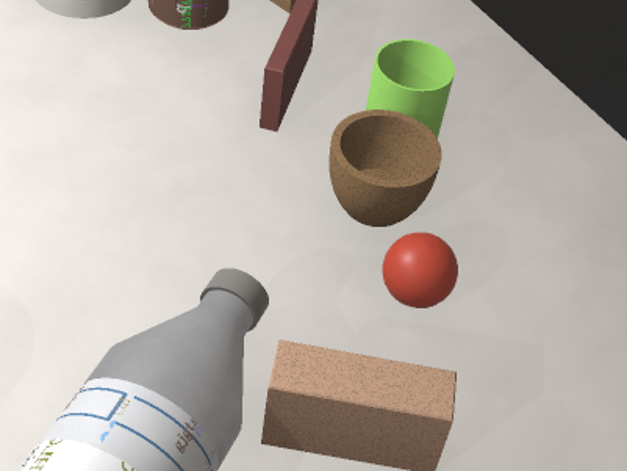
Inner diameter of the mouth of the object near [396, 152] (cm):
5.2
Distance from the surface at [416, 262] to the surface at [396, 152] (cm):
9.8
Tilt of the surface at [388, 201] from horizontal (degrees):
86
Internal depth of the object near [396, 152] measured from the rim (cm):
3.6
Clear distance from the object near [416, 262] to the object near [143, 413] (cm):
6.9
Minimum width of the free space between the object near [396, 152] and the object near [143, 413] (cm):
9.0
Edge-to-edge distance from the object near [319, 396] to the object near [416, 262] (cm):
6.0
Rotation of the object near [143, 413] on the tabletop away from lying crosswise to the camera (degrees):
66
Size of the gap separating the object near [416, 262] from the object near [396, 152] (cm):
1.9
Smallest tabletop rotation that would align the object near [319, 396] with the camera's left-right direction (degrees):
9
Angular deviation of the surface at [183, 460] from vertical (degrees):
40
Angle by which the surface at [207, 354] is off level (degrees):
34
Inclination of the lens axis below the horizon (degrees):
48
